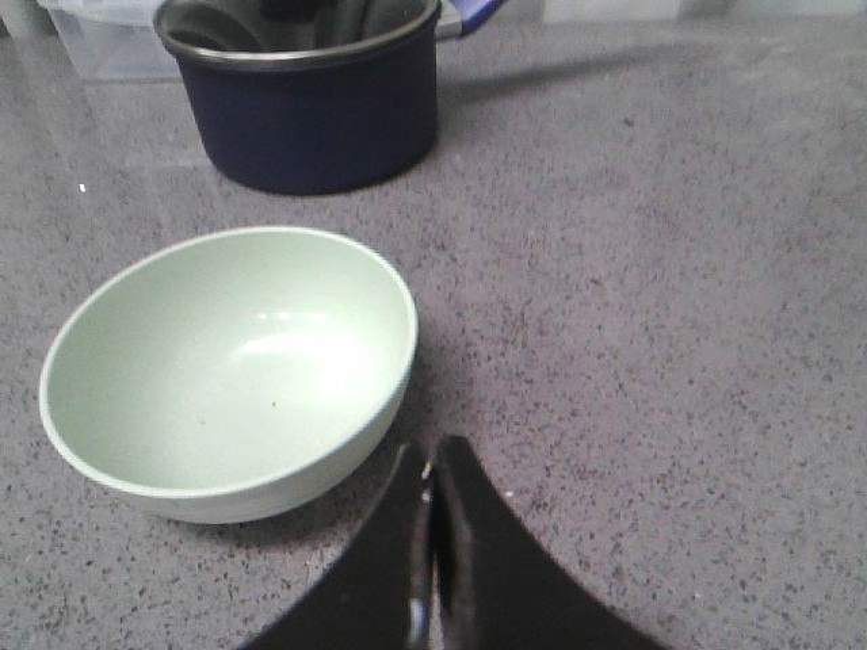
The true width of the green bowl is 5.1 inches.
The image puts the green bowl at a depth of 12.2 inches.
